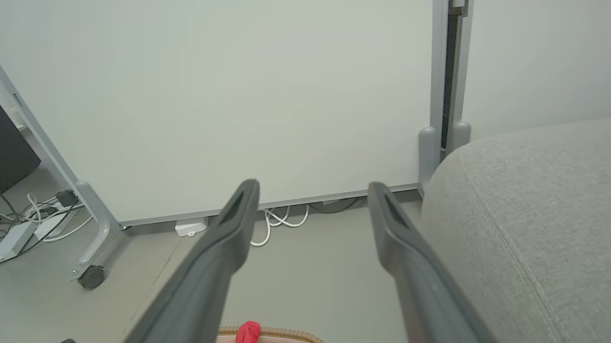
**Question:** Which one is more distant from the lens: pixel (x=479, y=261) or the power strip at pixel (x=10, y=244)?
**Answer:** the power strip at pixel (x=10, y=244)

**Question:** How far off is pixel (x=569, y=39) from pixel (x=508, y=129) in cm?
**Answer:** 21 cm

